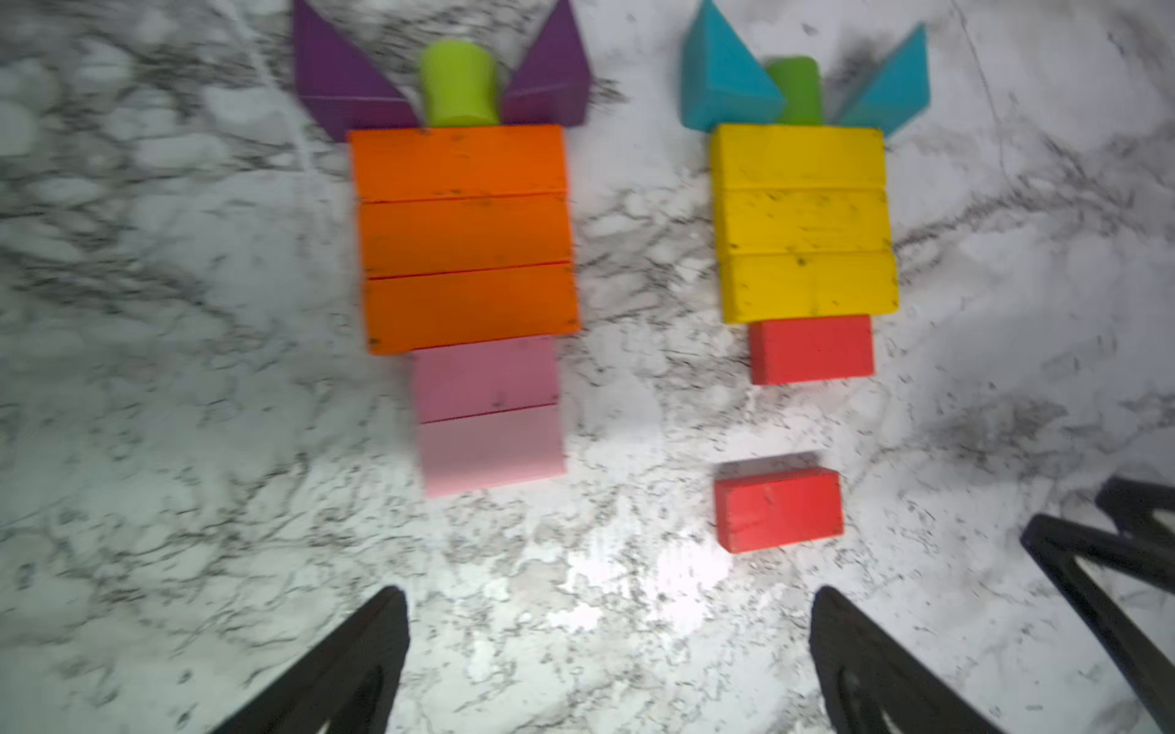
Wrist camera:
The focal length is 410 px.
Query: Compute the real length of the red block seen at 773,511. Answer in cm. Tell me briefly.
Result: I'd say 6.1 cm.
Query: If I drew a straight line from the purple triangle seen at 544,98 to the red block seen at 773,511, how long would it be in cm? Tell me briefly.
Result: It comes to 19.8 cm.
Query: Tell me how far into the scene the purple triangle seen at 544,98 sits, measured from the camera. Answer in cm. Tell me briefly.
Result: Roughly 17.0 cm.
